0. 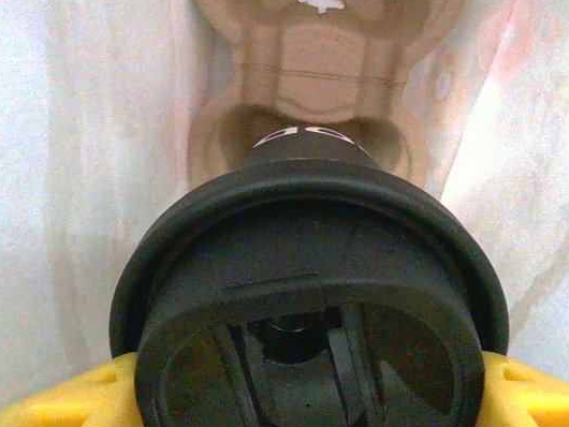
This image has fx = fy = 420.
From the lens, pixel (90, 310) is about 10.8 inches away.
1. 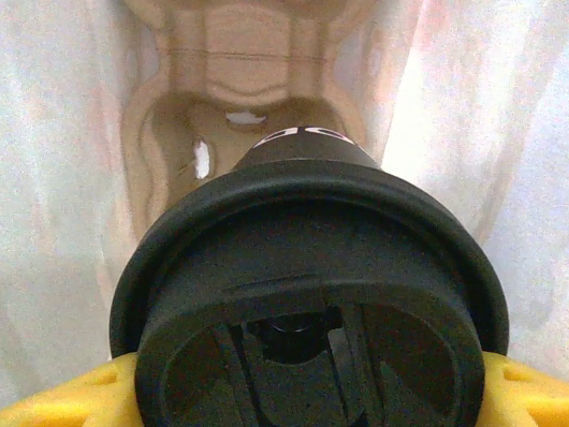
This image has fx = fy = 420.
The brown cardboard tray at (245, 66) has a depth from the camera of 8.6 inches.
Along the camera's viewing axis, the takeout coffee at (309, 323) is 3.0 inches out.
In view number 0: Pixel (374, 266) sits 2.7 inches from the camera.
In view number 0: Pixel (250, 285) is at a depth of 2.6 inches.
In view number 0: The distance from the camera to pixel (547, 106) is 8.7 inches.
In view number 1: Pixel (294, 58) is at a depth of 8.6 inches.
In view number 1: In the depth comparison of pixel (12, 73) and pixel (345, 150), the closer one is pixel (345, 150).
